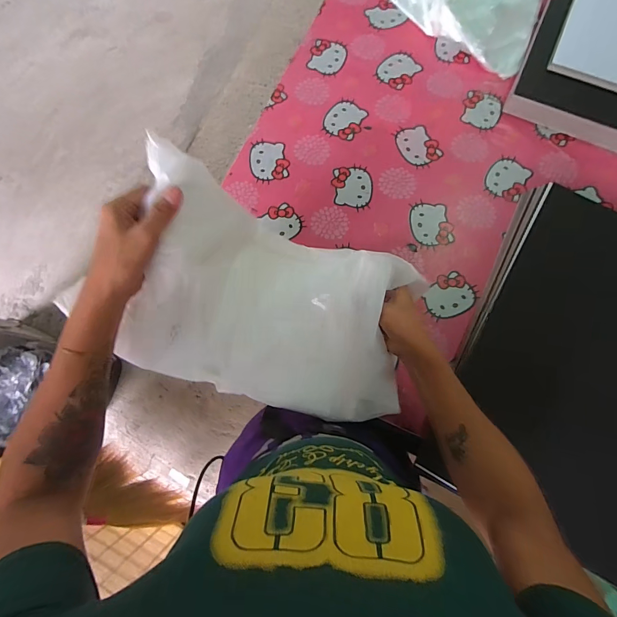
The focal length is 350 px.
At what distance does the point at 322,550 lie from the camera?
230mm

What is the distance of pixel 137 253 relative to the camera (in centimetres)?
34.2

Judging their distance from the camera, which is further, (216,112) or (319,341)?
(216,112)

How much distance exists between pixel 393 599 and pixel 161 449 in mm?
1453

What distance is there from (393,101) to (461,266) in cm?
35.5

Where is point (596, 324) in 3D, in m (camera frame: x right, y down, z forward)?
(0.502, 0.028, 0.607)

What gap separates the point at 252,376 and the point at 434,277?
1.128 feet

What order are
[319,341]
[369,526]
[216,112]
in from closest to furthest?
1. [369,526]
2. [319,341]
3. [216,112]

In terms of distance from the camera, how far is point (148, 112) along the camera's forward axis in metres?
1.808

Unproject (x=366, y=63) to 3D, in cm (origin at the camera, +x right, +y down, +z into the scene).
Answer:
(11.7, -49.2, 70.2)

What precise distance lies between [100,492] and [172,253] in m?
0.984

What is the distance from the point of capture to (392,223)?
24.36 inches

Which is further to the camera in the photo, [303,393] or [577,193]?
[577,193]

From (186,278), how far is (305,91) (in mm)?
498

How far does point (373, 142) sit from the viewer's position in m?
0.655

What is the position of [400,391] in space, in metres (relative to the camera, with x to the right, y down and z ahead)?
(0.146, 0.131, 0.552)

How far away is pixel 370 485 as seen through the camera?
0.984 feet

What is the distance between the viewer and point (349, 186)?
637 mm

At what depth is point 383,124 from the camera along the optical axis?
2.178 ft

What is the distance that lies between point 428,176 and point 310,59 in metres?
0.346

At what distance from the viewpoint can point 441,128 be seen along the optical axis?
0.661 meters

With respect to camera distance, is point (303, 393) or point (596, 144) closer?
point (303, 393)

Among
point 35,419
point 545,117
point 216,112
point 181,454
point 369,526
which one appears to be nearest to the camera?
point 369,526
